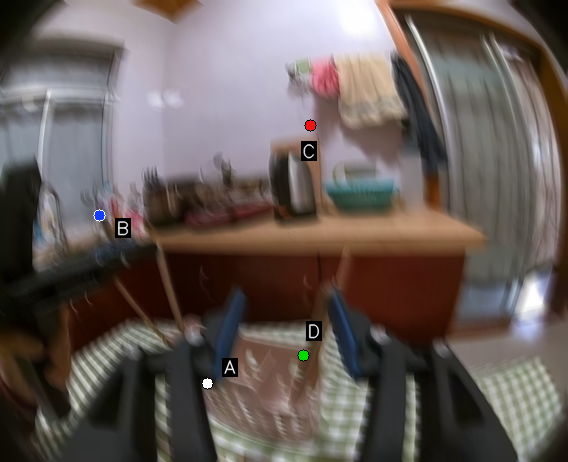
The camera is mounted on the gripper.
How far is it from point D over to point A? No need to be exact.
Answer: Approximately 16 cm.
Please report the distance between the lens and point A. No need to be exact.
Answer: Approximately 6 cm.
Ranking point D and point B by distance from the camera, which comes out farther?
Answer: Point B.
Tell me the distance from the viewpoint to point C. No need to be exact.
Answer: Approximately 98 cm.
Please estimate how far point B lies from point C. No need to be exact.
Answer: Approximately 128 cm.
